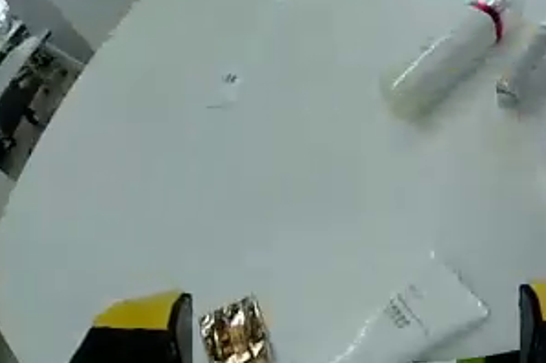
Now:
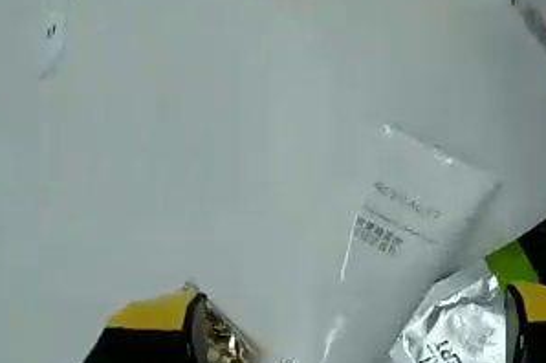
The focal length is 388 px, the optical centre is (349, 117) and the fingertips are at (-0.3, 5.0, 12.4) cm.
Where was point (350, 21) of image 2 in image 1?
[446, 177]
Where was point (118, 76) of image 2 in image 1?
[271, 141]
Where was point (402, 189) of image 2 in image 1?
[425, 294]
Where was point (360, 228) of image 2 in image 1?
[388, 306]
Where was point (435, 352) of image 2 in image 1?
out of view
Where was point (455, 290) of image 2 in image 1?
out of view
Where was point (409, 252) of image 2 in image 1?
[411, 333]
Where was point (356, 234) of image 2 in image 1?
[384, 309]
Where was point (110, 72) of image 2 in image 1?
[267, 136]
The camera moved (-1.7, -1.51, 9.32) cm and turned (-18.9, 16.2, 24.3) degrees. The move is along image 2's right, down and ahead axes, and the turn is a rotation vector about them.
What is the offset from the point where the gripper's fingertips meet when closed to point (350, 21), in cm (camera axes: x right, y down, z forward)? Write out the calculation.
In image 1: (446, 177)
Lens distortion: too large to triangulate
Depth ≈ 20.7 cm
Right of the camera ≈ 0.1 cm
Down from the camera ≈ -5.3 cm
From the fingertips = (right, down, depth) - fingertips = (0.1, -5.3, 20.7) - (-0.3, 5.0, 12.4) = (0.4, -10.3, 8.3) cm
If I closed now, would that point be between the fingertips? no
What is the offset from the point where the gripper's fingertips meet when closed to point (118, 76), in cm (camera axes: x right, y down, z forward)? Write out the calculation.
In image 1: (271, 141)
Lens distortion: too large to triangulate
Depth ≈ 25.3 cm
Right of the camera ≈ -17.4 cm
Down from the camera ≈ -3.1 cm
From the fingertips = (right, down, depth) - fingertips = (-17.4, -3.1, 25.3) - (-0.3, 5.0, 12.4) = (-17.1, -8.1, 12.9) cm
If I closed now, would that point be between the fingertips? no
